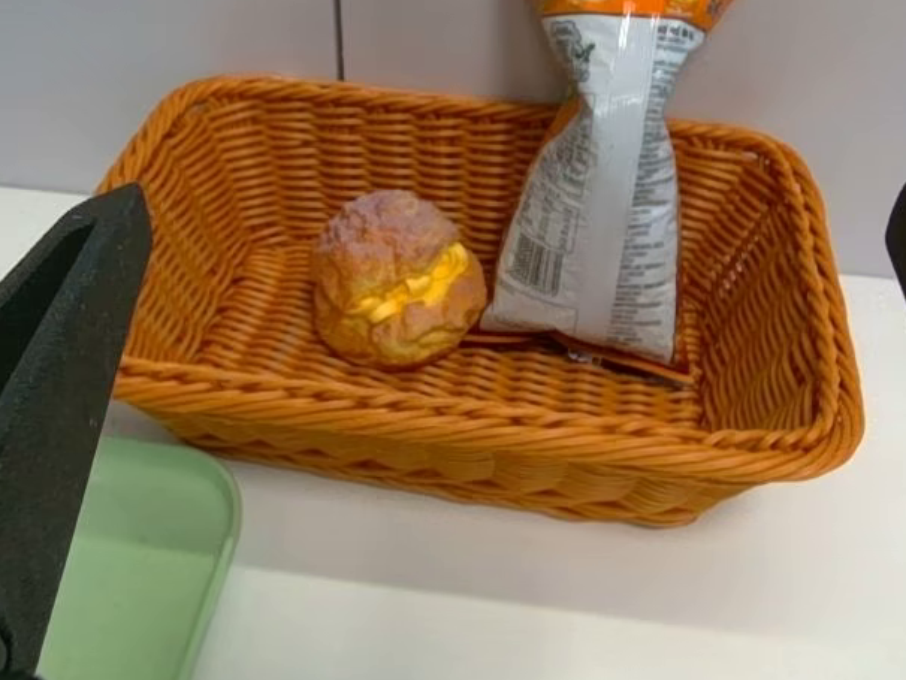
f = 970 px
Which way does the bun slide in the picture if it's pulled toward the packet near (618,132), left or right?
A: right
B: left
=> A: right
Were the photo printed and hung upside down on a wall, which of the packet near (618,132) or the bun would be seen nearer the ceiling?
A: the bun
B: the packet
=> A: the bun
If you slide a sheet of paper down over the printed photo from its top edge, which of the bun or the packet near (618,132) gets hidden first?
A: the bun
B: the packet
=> B: the packet
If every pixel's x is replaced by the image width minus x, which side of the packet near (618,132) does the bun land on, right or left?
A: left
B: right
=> B: right
